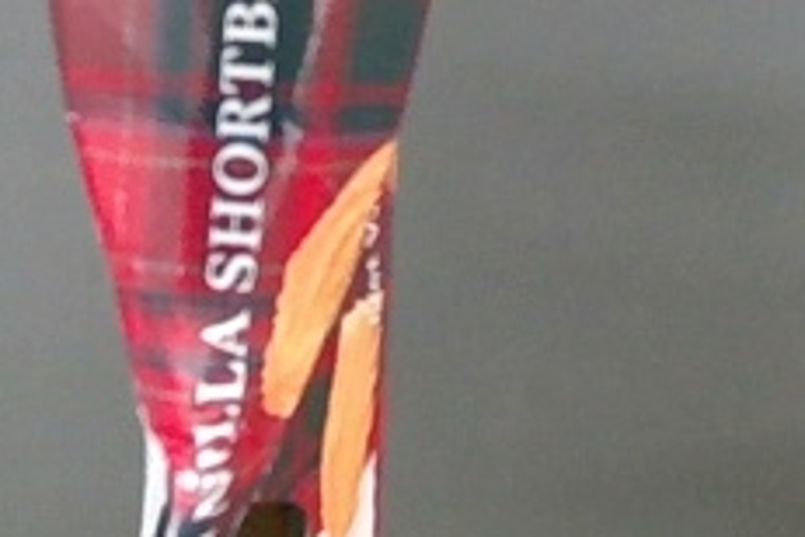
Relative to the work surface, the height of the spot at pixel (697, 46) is 0 mm.
